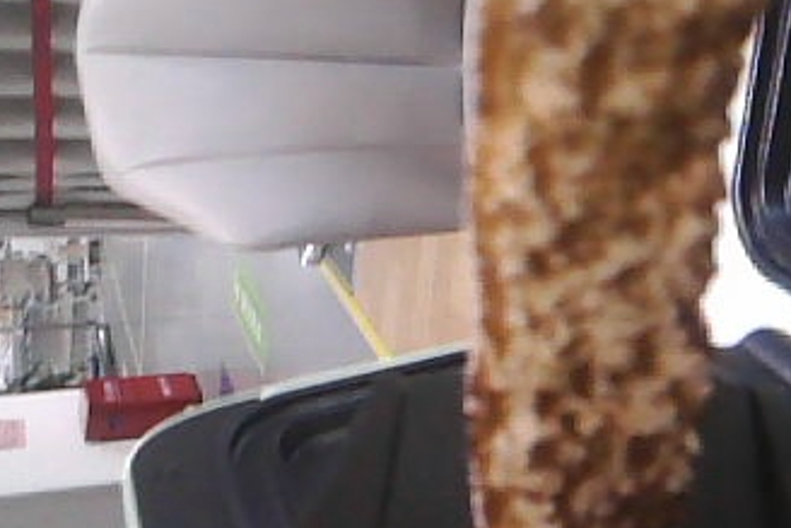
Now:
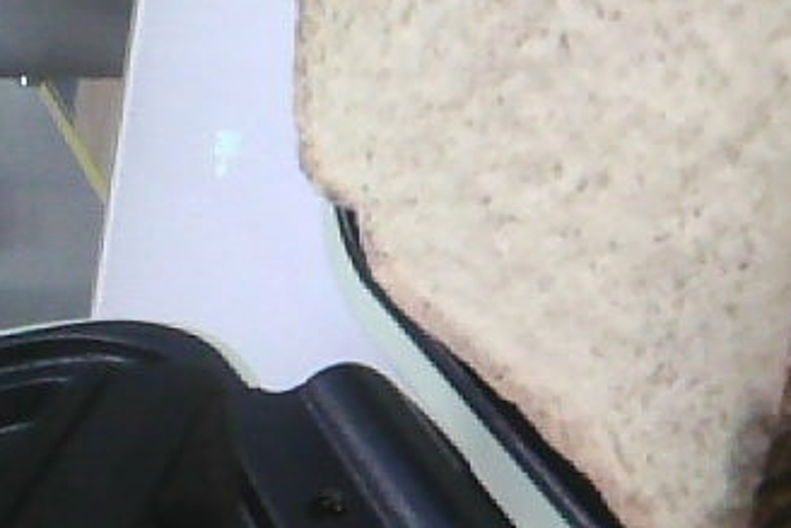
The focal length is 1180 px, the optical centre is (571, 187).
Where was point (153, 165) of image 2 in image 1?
hidden
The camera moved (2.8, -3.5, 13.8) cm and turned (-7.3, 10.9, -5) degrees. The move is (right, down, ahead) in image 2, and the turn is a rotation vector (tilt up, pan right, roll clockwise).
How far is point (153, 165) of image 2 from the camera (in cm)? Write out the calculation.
In image 1: hidden, so can't triangulate
Estimated depth ≈ 48.9 cm
